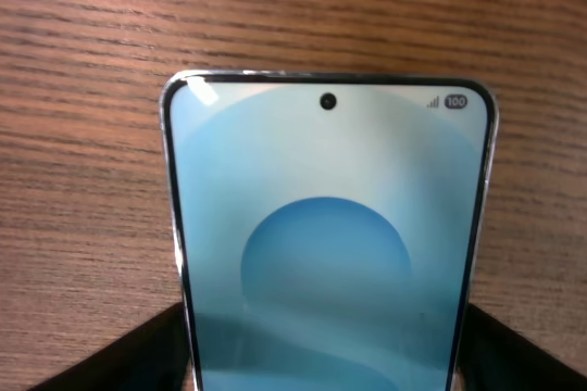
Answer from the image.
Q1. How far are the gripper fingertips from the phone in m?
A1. 0.045m

